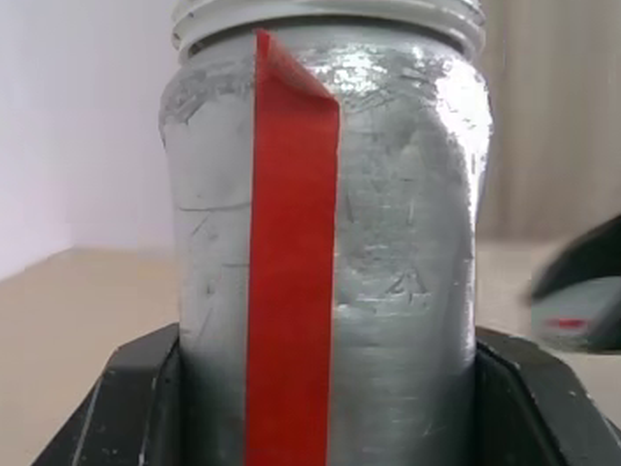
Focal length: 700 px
Tell me how far it is between the red strip near <289, 414> and point <173, 449>. Measure in centimetres. ~1.4 cm
Is the gap between the camera and the red strip near <289, 414> smaller than 10 cm? yes
Looking at this photo, what's the depth of point <600, 2>? Measure in centimetres. 89.2 cm or so.
Say the depth of point <391, 412>. Measure in centimetres. Close to 7.5 cm.
Is point <477, 387> less than 7 cm from the camera? no
How far from the camera would you say point <299, 303> is? Measure in centimetres. Roughly 7.3 cm.
